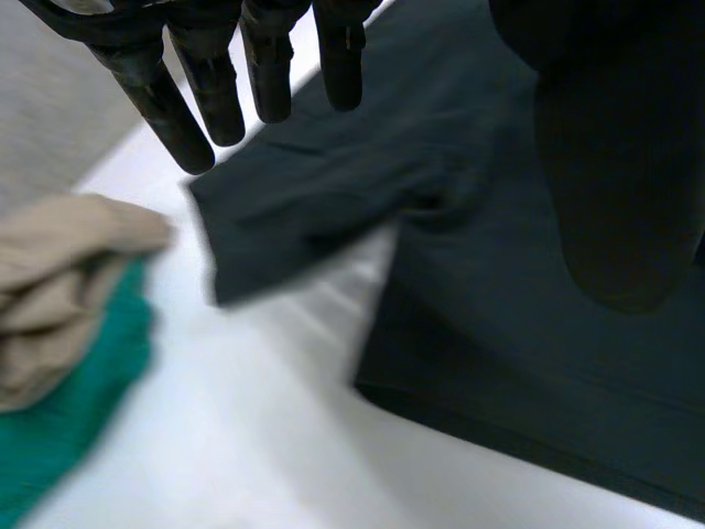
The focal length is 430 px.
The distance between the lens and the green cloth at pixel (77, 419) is twenty-nine centimetres.
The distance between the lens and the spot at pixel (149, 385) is thirty centimetres.
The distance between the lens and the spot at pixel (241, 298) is thirty-one centimetres.
